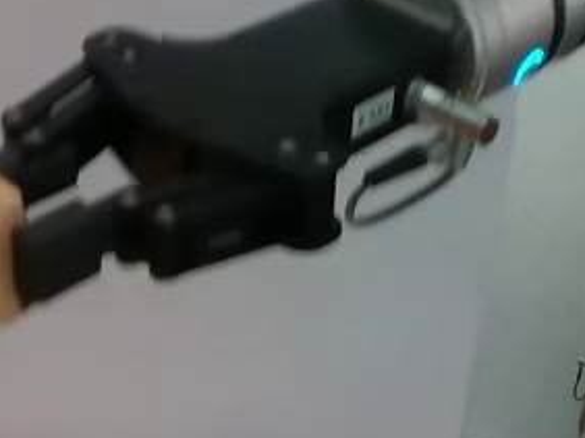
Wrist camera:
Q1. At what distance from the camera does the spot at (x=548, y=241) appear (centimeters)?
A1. around 259.3 cm

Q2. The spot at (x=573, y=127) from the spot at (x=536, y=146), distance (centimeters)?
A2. around 8.5 cm

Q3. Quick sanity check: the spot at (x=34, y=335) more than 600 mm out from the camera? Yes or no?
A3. yes

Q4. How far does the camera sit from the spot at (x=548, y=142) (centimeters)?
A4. around 256.1 cm

